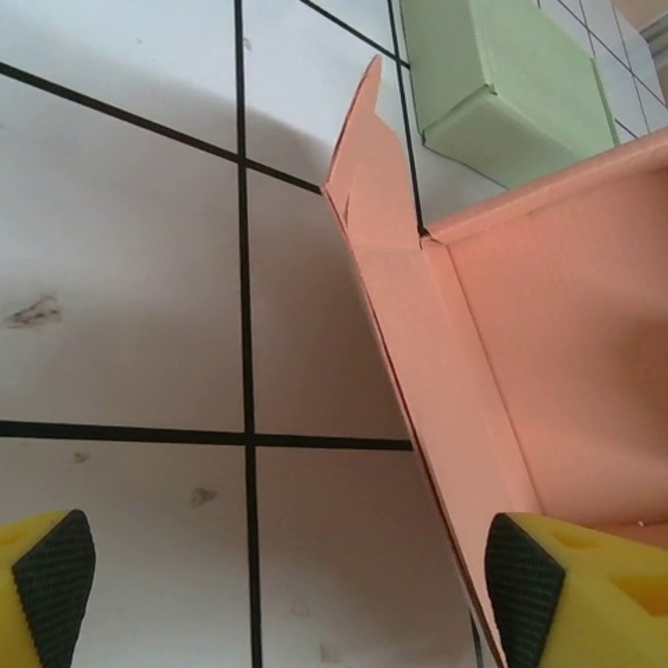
### So the gripper's too far from the pale green box at pixel (511, 103) — which way should it move in the image, up or down?
A. up B. down
A.

### Does shifting the gripper leftward increase its distance from the pale green box at pixel (511, 103)?
A. No B. Yes
B.

### Can you tell me which way the gripper should slide sideways to line up with the paper box at pixel (551, 327)?
A. right B. left
A.

### Which direction on screen, down or up, brings the paper box at pixel (551, 327) to the pale green box at pixel (511, 103)?
A. down B. up
B.

